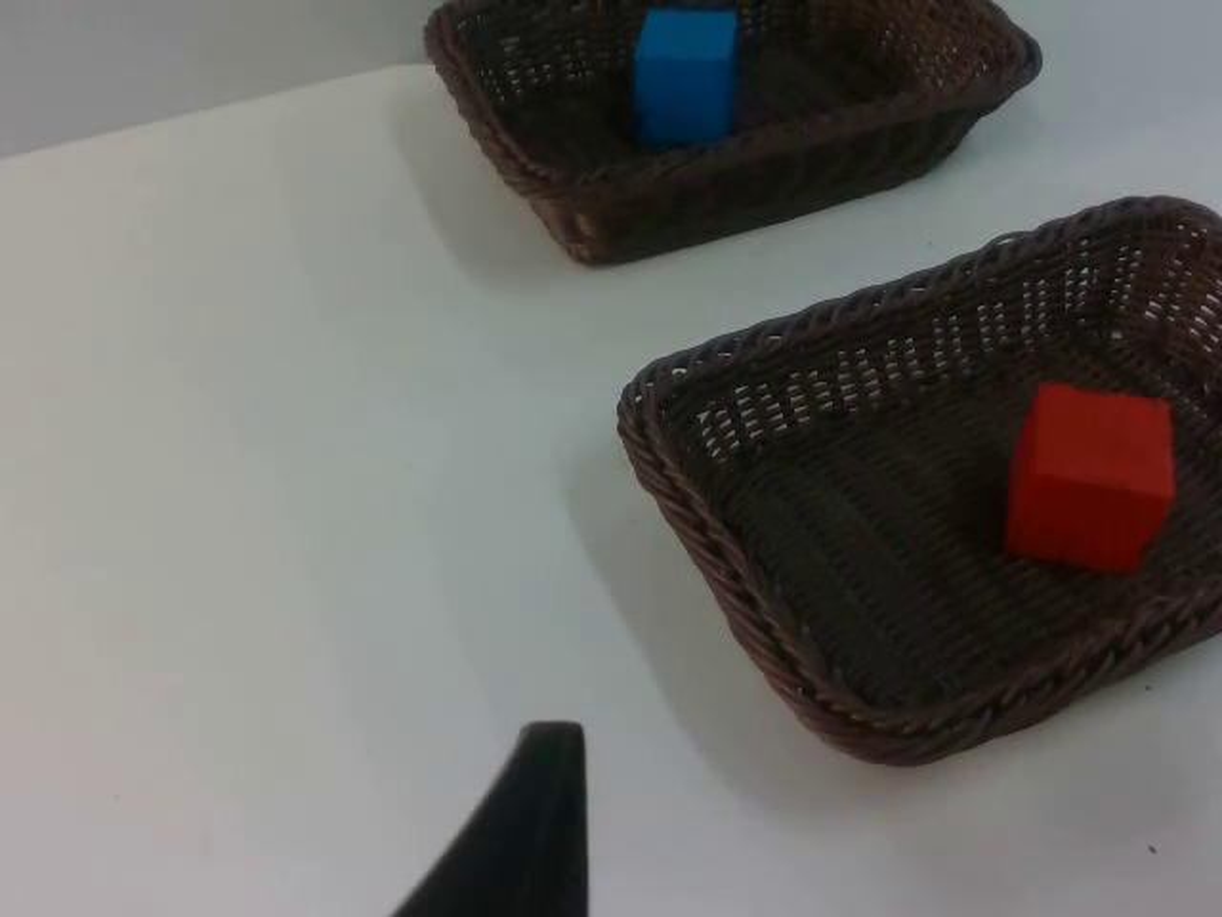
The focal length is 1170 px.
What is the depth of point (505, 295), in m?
0.594
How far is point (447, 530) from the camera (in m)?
0.497
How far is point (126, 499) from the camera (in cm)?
51.1
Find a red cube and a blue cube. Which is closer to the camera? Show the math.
Red cube: pixel (1091, 478), depth ~ 42.8 cm
Blue cube: pixel (684, 75), depth ~ 60.7 cm
Depths: 42.8 < 60.7
Closer to the camera: red cube
